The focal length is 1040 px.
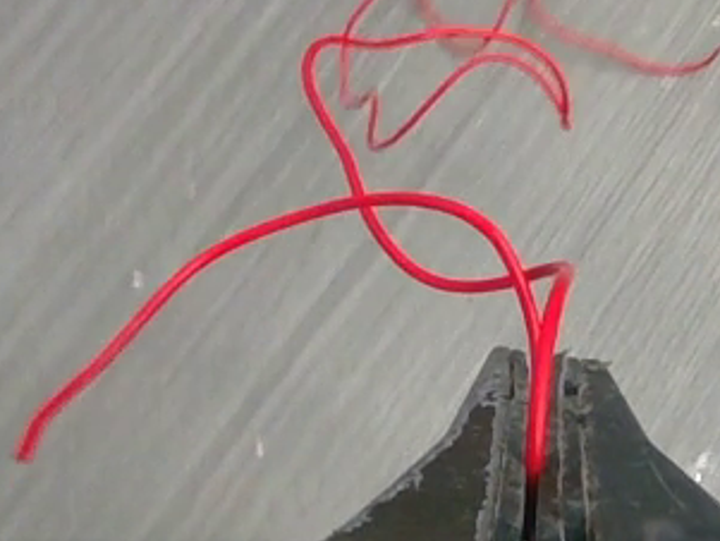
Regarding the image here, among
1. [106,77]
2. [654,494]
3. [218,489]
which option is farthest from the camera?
[106,77]

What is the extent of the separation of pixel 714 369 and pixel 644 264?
4.8 centimetres

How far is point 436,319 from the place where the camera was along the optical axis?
0.380m

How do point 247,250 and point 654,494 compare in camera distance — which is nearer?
point 654,494

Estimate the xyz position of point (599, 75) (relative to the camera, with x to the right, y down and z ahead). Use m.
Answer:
(0.093, -0.076, 0.393)

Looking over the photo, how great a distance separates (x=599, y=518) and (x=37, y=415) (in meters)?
0.325

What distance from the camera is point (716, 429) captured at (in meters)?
0.369

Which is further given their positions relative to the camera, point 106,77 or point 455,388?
point 106,77

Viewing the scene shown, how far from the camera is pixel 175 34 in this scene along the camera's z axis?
402 mm

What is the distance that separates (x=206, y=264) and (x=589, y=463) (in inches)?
11.77

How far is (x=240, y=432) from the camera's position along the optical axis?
1.237 feet

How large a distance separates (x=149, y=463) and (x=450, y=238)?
0.130 m

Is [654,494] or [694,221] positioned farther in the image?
[694,221]

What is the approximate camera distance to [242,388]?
1.245 ft

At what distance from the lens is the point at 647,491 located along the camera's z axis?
0.294 feet

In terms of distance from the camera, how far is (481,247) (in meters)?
0.384

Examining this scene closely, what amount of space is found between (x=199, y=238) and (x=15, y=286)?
0.208 feet

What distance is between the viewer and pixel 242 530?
14.63 inches

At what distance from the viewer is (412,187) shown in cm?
38.9

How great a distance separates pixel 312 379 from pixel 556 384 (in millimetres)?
256

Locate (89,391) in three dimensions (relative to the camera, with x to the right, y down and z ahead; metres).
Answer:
(-0.090, 0.041, 0.382)

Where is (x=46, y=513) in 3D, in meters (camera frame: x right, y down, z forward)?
(-0.102, 0.081, 0.376)

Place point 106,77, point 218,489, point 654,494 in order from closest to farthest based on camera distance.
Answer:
point 654,494, point 218,489, point 106,77
